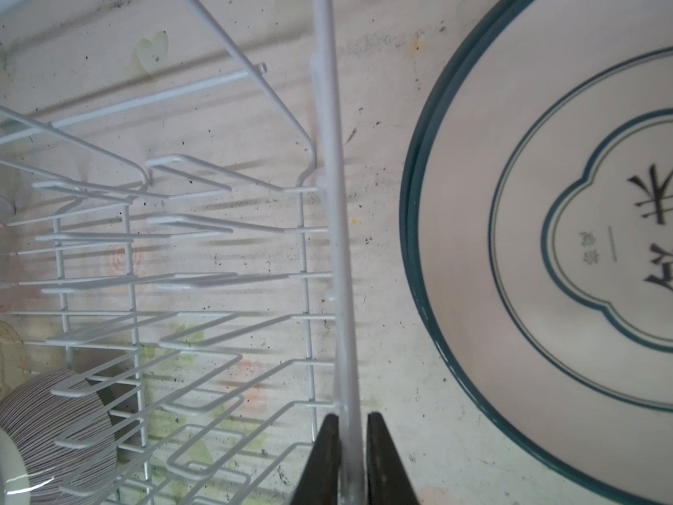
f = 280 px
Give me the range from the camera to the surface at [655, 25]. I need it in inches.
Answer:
I'd say 4.1 inches.
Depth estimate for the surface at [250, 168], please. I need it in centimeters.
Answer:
Roughly 21.2 centimeters.
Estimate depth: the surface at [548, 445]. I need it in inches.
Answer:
4.1 inches or so.
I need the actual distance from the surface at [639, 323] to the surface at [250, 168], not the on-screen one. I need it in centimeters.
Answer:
22.9 centimeters
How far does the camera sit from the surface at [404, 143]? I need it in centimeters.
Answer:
Its depth is about 17.3 centimeters.
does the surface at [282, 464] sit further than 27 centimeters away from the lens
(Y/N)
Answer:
N
